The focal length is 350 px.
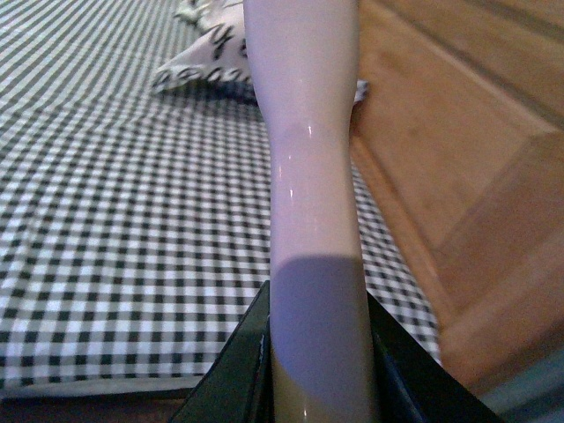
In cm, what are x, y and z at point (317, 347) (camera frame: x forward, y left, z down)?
(7.4, -0.8, 2.8)

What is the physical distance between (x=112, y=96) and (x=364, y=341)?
703 mm

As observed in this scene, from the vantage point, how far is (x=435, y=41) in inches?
20.65

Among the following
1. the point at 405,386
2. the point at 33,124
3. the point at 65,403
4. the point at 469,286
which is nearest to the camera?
the point at 405,386

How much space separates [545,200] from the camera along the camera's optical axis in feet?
1.141

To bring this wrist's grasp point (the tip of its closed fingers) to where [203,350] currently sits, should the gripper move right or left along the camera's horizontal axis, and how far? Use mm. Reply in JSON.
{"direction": "left", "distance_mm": 87}

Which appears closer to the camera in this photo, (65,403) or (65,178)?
(65,403)

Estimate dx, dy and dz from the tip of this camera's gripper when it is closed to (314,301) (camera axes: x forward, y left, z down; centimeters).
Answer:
(-2.3, 0.1, -0.3)

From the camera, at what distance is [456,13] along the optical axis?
0.491 metres

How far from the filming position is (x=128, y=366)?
0.328m

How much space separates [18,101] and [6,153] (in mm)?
141

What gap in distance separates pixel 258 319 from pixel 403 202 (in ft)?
1.707

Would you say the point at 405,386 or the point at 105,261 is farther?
the point at 105,261

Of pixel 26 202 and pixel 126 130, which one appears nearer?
pixel 26 202

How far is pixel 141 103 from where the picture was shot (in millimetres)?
653

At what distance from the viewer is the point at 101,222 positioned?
0.424 metres

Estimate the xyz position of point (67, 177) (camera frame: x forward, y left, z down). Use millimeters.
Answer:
(458, 282, -50)

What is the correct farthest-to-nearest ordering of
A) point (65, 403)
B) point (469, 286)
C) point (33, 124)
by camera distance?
point (33, 124) → point (469, 286) → point (65, 403)

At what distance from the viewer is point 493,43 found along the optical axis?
0.428 m

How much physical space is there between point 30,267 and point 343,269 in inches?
15.02

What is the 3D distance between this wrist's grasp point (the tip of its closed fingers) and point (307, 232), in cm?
2.4

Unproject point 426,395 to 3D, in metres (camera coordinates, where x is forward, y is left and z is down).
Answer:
(0.061, -0.025, 0.031)

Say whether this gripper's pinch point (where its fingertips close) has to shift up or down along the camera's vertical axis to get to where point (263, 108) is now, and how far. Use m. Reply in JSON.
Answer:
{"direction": "up", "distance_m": 0.057}

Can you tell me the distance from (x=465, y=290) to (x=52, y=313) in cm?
45.2

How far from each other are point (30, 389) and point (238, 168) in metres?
0.387

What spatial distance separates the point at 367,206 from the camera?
592 mm

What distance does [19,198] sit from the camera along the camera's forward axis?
407 millimetres
